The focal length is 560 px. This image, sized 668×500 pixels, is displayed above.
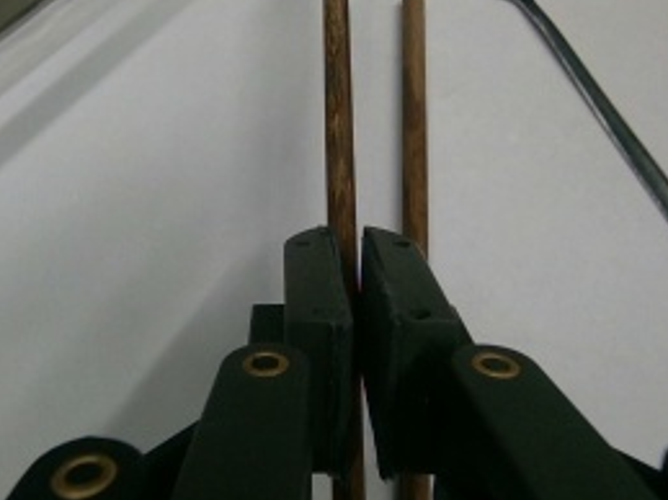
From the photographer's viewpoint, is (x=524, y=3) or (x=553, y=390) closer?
(x=553, y=390)

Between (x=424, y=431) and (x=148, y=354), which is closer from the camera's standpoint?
(x=424, y=431)

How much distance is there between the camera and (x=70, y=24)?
0.525 ft

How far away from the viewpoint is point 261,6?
0.565 ft

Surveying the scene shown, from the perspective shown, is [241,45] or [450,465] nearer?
[450,465]

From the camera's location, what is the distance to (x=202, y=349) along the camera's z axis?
128 mm

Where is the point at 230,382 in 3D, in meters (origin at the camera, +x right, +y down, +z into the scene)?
(-0.013, 0.016, 0.068)

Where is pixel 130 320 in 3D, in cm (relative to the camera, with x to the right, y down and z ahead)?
(-4.8, 1.7, 12.8)

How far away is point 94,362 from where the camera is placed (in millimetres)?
124

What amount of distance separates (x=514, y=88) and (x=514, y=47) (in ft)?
0.054

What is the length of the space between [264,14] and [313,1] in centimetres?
1.7

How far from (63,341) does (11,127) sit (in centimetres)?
6.2

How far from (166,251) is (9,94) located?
0.066 m

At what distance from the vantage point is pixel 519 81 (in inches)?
6.82

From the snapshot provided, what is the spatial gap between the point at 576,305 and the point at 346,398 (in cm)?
8.7

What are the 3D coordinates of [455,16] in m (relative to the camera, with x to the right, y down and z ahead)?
(0.039, -0.075, 0.181)

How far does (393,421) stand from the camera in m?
0.081

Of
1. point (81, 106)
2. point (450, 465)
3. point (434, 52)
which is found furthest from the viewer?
point (434, 52)

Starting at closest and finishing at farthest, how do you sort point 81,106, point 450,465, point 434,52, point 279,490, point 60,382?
point 279,490 → point 450,465 → point 60,382 → point 81,106 → point 434,52

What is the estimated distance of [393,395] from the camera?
0.263 ft

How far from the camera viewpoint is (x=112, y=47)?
0.520ft

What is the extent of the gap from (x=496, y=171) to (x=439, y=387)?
96mm

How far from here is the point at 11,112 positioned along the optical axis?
5.74 inches
